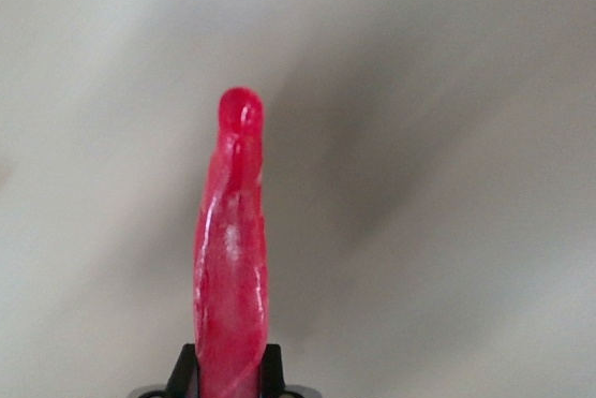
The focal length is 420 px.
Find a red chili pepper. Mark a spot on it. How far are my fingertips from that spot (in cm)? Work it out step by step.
Where the fingertips would meet: at (230, 368), depth ~ 16.4 cm
Red chili pepper: at (229, 254), depth ~ 13.7 cm
Forward = object depth - fingertip depth = 13.7 - 16.4 = -2.7 cm
Right of the fingertips ~ 0.2 cm
Down from the fingertips ~ -4.8 cm
Distance = sqrt(forward**2 + right**2 + down**2) = sqrt((-2.7)**2 + 0.2**2 + (-4.8)**2) = 5.5 cm
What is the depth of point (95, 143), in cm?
17.9
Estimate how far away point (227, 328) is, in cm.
14.1
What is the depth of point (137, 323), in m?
0.224
